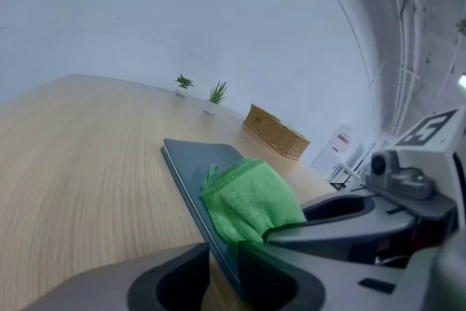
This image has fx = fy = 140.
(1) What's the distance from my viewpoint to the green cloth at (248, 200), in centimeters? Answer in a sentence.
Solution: The depth of the green cloth at (248, 200) is 10.4 cm.
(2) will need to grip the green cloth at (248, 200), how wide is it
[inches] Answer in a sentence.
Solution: The estimated width of the green cloth at (248, 200) is 2.7 in.
